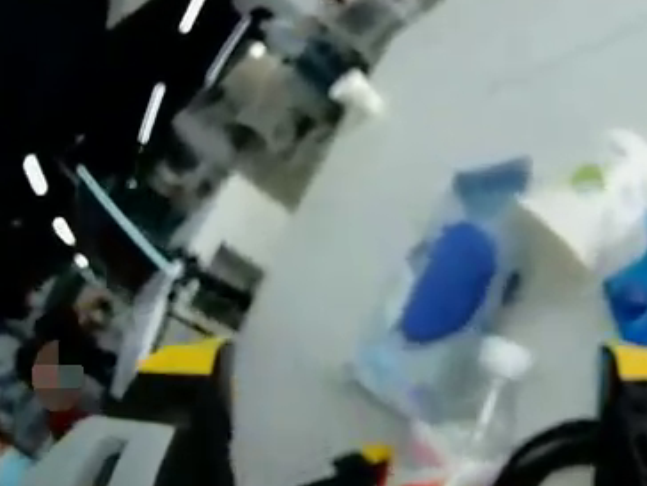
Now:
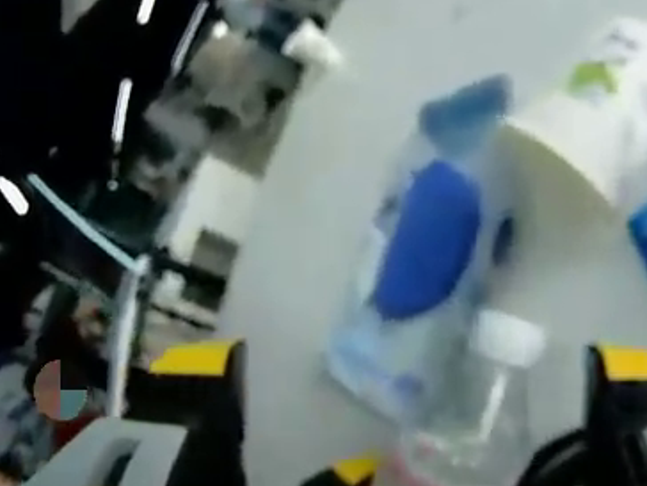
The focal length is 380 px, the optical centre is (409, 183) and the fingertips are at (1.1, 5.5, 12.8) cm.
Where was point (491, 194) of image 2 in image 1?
[505, 253]
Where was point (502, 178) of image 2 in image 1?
[514, 242]
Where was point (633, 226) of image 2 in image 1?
[606, 286]
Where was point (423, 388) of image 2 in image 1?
[435, 395]
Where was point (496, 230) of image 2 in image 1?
[506, 279]
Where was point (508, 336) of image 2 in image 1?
[506, 357]
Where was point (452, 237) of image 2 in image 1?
[471, 281]
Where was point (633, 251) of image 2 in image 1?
[604, 304]
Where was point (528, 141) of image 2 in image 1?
[536, 220]
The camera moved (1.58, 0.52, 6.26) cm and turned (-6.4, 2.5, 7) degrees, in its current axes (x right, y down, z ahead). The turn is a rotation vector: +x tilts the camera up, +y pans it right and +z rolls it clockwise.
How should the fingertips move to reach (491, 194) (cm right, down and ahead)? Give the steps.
In image 1: (505, 253)
Lens distortion: small
Without the rotation = (505, 253) rotated by (6.4, -2.5, -7) degrees = (492, 199)
Disparity in y = 199 - 194 = 5 px, too small to triangulate
Depth by eye ≈ 21.3 cm
Right of the camera = (x - centre x) * depth / focal length = (491 - 409) * 21.3 / 380 = 4.6 cm
Down from the camera = (y - centre y) * depth / focal length = (194 - 183) * 21.3 / 380 = 0.6 cm
Offset = (right, down, depth) - fingertips = (4.6, 0.6, 21.3) - (1.1, 5.5, 12.8) = (3.5, -4.9, 8.5) cm
Would the fingertips close on that exact spot? no
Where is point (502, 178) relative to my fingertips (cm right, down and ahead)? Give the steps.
In image 1: (514, 242)
Lens distortion: small
Without the rotation = (514, 242) rotated by (6.4, -2.5, -7) degrees = (499, 187)
Disparity in y = 187 - 178 = 9 px, too small to triangulate
Depth by eye ≈ 20.8 cm
Right of the camera = (x - centre x) * depth / focal length = (502 - 409) * 20.8 / 380 = 5.1 cm
Down from the camera = (y - centre y) * depth / focal length = (178 - 183) * 20.8 / 380 = -0.3 cm
Offset = (right, down, depth) - fingertips = (5.1, -0.3, 20.8) - (1.1, 5.5, 12.8) = (4.0, -5.8, 8.0) cm
Would the fingertips close on that exact spot? no
